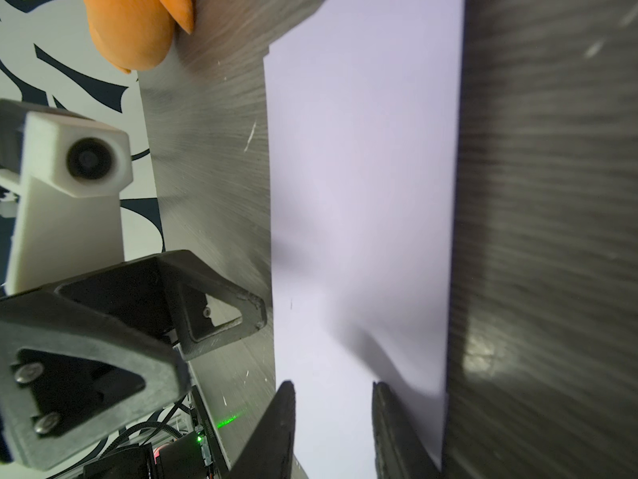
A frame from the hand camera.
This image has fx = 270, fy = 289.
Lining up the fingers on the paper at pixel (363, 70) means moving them nine millimetres to the right and ninety-four millimetres up.
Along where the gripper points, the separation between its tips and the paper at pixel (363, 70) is twenty-eight millimetres.
